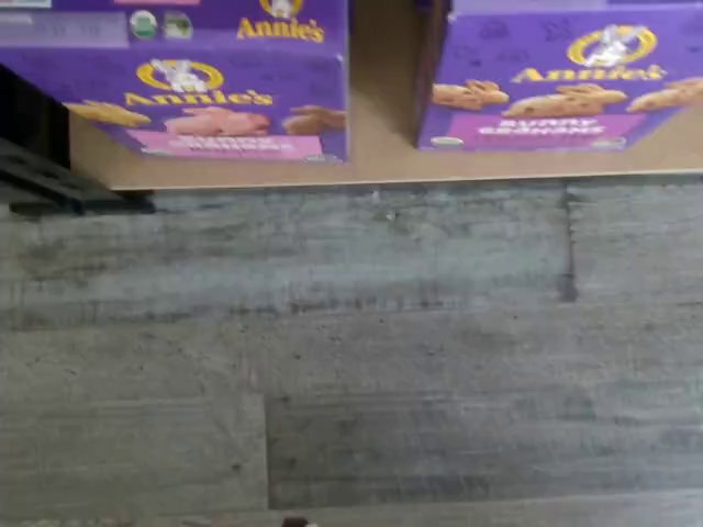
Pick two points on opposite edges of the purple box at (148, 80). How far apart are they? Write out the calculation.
Actual size ≈ 13.4 cm
Edges: (29, 80), (346, 80)
Size in pixels = 346 - 29 = 317 px
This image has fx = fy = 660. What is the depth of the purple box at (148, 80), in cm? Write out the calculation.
Distance from the camera = focal length × actual size / size in pixels = 660 × 13.4 / 317 = 27.9 cm
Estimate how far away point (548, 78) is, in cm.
30.8
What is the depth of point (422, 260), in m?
0.510
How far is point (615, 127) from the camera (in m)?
0.387
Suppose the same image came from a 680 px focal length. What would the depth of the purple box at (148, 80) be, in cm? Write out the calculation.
Distance from the camera = focal length × actual size / size in pixels = 680 × 13.4 / 317 = 28.7 cm
